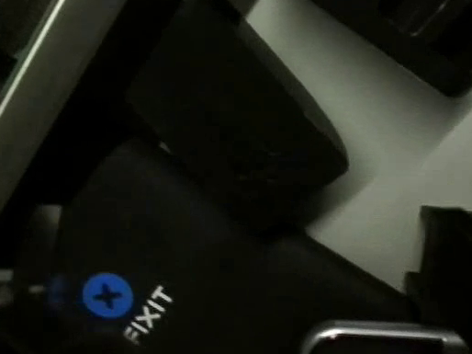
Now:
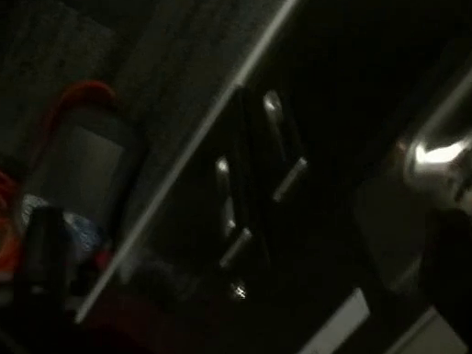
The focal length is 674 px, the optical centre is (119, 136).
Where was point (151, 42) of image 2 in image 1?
hidden
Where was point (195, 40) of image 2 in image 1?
hidden
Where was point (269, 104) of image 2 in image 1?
hidden
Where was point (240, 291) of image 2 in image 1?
out of view
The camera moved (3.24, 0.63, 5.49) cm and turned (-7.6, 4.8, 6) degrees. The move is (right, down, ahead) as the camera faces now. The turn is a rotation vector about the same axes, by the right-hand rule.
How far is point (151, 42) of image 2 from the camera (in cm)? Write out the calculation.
In image 1: hidden, so can't triangulate
Depth by eye ≈ 110.7 cm
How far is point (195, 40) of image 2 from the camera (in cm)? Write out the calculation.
In image 1: hidden, so can't triangulate
Depth by eye ≈ 110.1 cm
